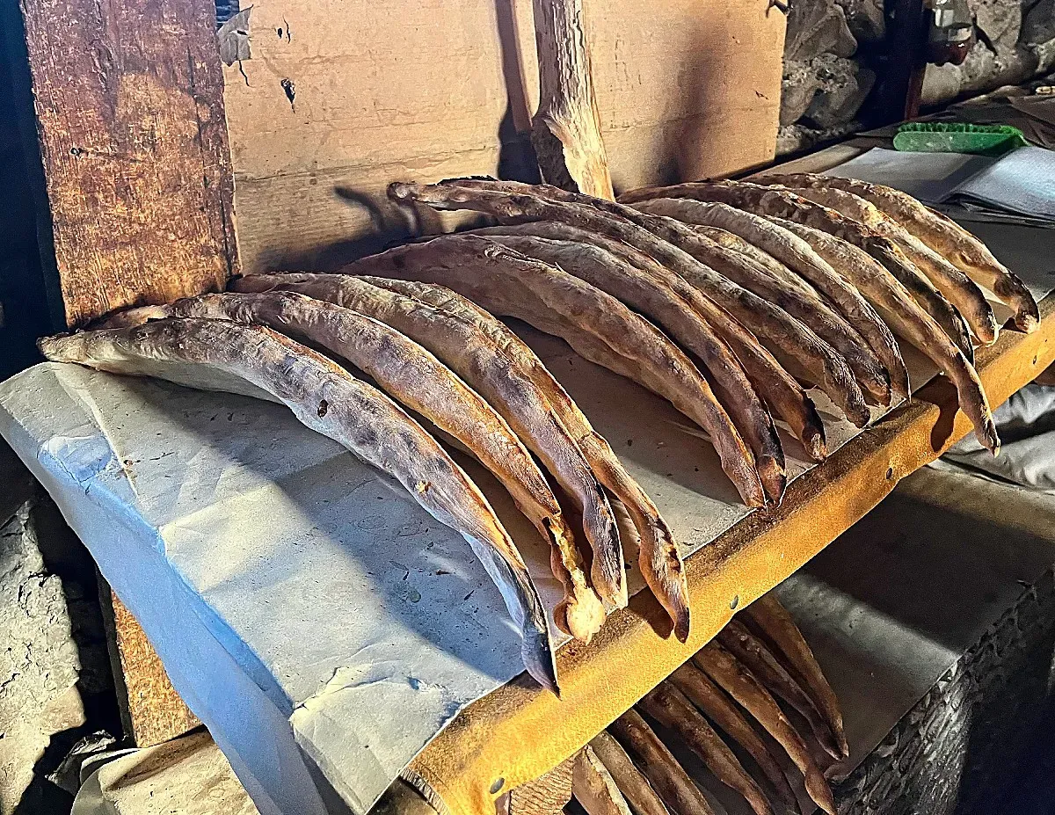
Input: Which of the green plastic basket and the surface at x=748, y=652 is at the front, depth-wise? Answer in a sentence.
Output: From the camera's viewpoint, the closer of the green plastic basket and the surface at x=748, y=652 is the surface at x=748, y=652.
Input: What is the Euclidean distance between the surface at x=126, y=247 and the green plastic basket @ x=956, y=137? Answer in a sentence.
Output: The 3D distance between the surface at x=126, y=247 and the green plastic basket @ x=956, y=137 comes to 149 cm.
Input: Which sits further from the lens, the surface at x=54, y=115 or the surface at x=1000, y=575? Answer in a sentence.
Output: Seen from the camera, of the surface at x=1000, y=575 and the surface at x=54, y=115 the further one is the surface at x=1000, y=575.
Input: Kindly provide the distance between the surface at x=1000, y=575 and the surface at x=54, y=115. Answer in a sentence.
Output: Measured in 3D, the distance from the surface at x=1000, y=575 to the surface at x=54, y=115 is 133 cm.
Input: Say the depth of the surface at x=126, y=247. Answer in a sentence.
Output: Measured from the camera, the surface at x=126, y=247 is 139 cm away.
